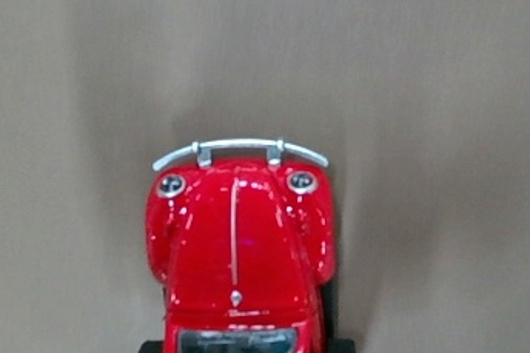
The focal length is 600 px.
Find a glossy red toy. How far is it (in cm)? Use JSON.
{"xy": [239, 228], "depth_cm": 13.3}
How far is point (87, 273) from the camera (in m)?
0.164
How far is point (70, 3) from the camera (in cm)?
15.3
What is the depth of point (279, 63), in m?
0.153
